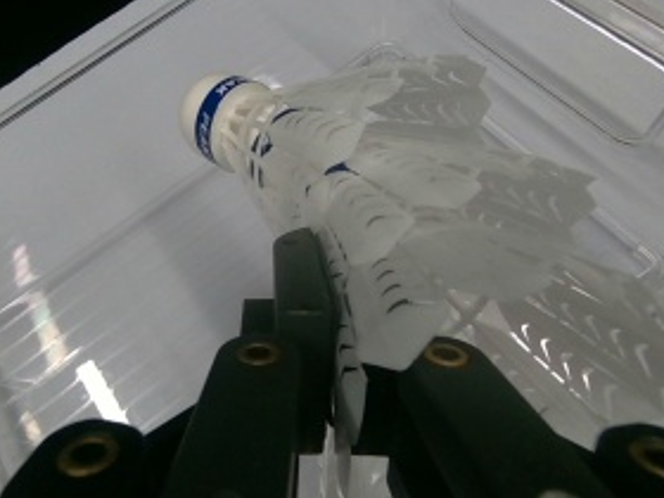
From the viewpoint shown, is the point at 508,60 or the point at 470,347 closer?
the point at 470,347

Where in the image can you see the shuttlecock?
[397, 200]

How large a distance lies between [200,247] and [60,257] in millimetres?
65

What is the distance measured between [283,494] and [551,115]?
214 mm

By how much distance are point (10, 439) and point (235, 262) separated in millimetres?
111

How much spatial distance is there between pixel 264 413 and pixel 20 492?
0.03m

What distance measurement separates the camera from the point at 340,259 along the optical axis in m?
0.10

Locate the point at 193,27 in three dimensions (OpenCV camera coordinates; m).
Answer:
(-0.073, -0.116, 0.266)

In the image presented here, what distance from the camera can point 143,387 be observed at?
0.619 ft

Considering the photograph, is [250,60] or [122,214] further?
[250,60]

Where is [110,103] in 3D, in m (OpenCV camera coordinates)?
(-0.112, -0.074, 0.252)

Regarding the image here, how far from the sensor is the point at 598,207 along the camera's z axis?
205 millimetres

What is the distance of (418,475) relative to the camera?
0.07 meters

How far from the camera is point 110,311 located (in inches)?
7.99

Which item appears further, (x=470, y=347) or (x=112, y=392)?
(x=112, y=392)

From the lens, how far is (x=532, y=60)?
0.23m

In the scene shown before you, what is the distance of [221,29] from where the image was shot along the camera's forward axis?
0.866 ft

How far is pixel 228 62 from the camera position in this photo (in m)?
0.25
